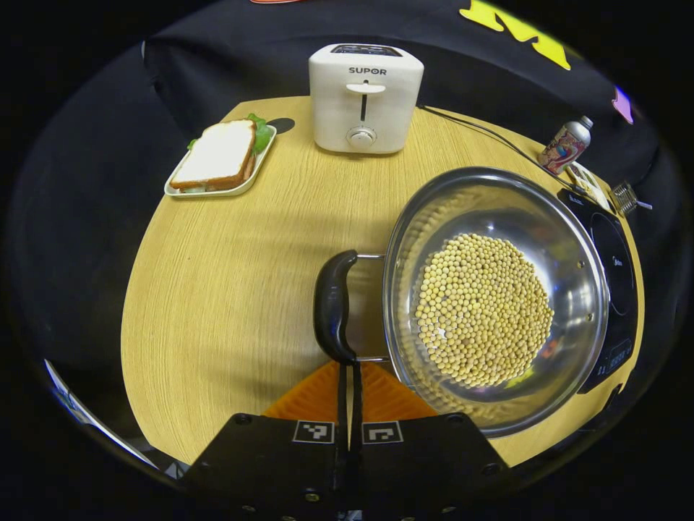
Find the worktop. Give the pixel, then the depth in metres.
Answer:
(220, 289), 0.193 metres

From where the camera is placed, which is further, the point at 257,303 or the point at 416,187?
the point at 416,187

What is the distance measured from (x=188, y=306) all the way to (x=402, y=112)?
317 mm

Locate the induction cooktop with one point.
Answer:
(618,260)

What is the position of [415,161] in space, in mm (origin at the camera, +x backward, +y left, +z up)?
(-272, -89, 150)

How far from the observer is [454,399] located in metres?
0.15

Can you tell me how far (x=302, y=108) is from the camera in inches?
12.87

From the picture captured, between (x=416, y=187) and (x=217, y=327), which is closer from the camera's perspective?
(x=217, y=327)

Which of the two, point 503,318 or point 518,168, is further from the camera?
point 518,168

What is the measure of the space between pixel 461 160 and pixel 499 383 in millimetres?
326

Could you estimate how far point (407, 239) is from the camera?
0.518 feet

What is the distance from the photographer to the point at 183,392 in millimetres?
147

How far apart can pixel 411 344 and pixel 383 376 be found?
68 millimetres

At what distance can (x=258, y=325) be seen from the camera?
18.2cm

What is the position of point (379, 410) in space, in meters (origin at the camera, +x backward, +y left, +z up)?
(-0.081, -0.014, -0.075)

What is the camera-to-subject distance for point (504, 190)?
0.18 m

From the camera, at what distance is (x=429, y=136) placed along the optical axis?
0.30 meters

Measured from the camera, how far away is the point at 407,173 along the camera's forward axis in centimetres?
26.0

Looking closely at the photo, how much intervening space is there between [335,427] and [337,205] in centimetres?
21.7
